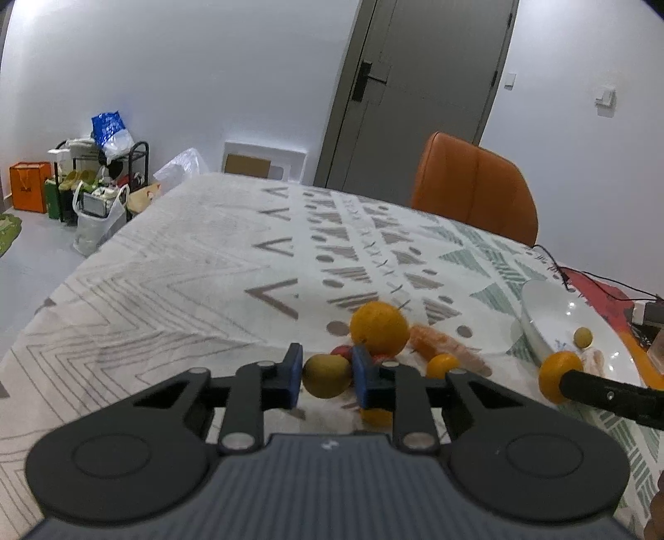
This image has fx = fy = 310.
how far away is the patterned tablecloth at (187, 273) from the green-brown fruit at (326, 375)
In cm, please. Number only. 16.5
Depth of the green-brown fruit at (326, 375) from the viewer? In cm, please. Number only. 12.8
What's the depth to the patterned tablecloth at (187, 273)? In cm, please. Number only. 23.7
depth of pixel (154, 157)
In cm, please. Number only. 147.1
What is the depth value of pixel (96, 94)? In cm, please. Number only. 118.5
Tell me the distance from the viewpoint to pixel (198, 82). In cm, please. Number only. 128.7
